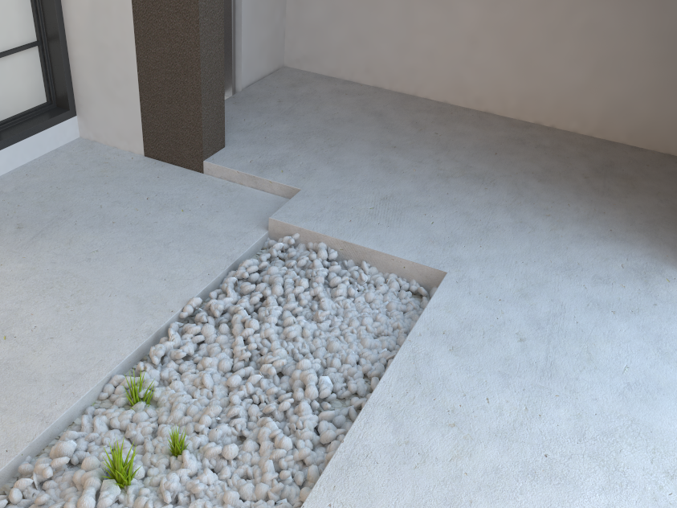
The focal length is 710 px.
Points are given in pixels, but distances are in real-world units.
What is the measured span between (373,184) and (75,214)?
120 cm

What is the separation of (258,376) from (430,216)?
109 cm

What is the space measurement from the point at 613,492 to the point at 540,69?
2.43 meters

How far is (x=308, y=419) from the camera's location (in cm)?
188

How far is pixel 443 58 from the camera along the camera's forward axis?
3.77 meters

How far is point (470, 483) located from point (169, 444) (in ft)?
2.53

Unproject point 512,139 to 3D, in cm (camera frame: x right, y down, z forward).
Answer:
(85, -55, 352)

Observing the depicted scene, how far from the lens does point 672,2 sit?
3239 mm

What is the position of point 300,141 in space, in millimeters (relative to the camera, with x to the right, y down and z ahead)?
(-174, -512, 3290)

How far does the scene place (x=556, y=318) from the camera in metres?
2.29

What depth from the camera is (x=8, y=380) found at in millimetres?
1920

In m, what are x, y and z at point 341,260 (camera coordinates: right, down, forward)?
(0.01, 0.03, 2.63)

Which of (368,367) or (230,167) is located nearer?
(368,367)

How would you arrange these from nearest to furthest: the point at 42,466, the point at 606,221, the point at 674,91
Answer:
the point at 42,466
the point at 606,221
the point at 674,91

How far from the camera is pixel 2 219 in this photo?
8.62 ft

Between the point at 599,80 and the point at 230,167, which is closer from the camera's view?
the point at 230,167

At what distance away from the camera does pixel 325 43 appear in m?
4.01

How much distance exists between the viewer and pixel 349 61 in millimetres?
3999

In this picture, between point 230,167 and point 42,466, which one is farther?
point 230,167

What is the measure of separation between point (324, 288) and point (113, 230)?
83cm

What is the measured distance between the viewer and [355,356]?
215 cm

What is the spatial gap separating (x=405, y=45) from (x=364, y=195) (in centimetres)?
129

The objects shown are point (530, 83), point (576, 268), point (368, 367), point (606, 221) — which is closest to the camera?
point (368, 367)
